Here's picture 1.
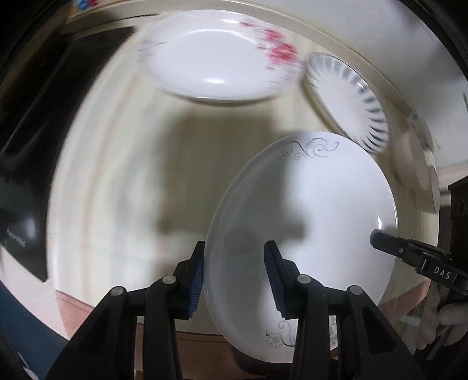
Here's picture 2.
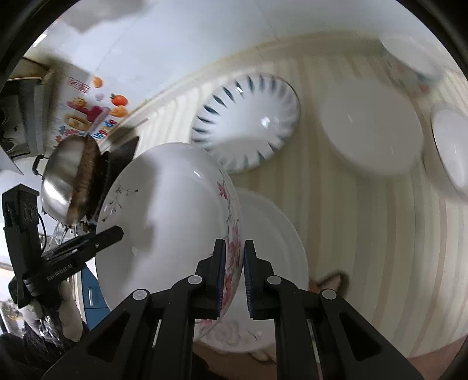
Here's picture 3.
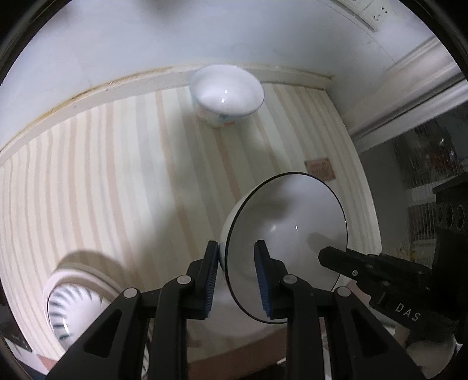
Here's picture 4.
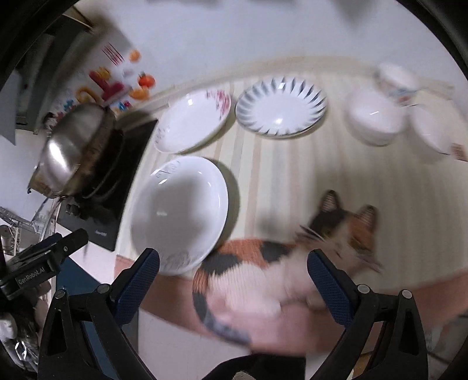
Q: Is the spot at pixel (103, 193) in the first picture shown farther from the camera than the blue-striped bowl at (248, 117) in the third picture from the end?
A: Nope.
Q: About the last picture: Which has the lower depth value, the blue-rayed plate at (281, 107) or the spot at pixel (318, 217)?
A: spot at pixel (318, 217)
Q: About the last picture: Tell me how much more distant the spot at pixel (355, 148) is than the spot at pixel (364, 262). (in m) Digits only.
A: 0.058
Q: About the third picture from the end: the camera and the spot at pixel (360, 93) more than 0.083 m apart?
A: Yep.
